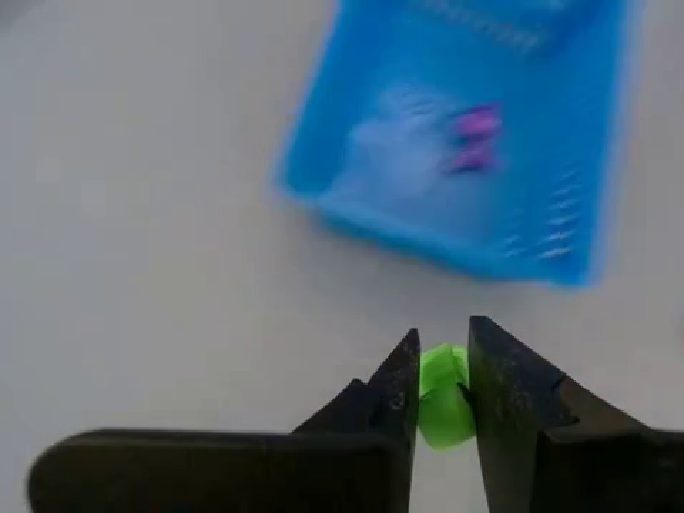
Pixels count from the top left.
Query: Could you work out the distance between the green trinket at (442,395) and the point at (44,29)? Give it in millimeters.
Result: 231 millimeters
Query: Which sits in front relative to the camera, the green trinket at (442,395) or the point at (44,29)?
Result: the green trinket at (442,395)
Query: What's the camera's distance to the point at (480,167)? Give it in millimeters.
Result: 214 millimeters
Query: How far is the point at (291,469) from where the picture was taken? Give it in millimeters.
Result: 35 millimeters
Query: Does the camera see the point at (53,372) from a shorter distance than the point at (240,121)?
Result: yes
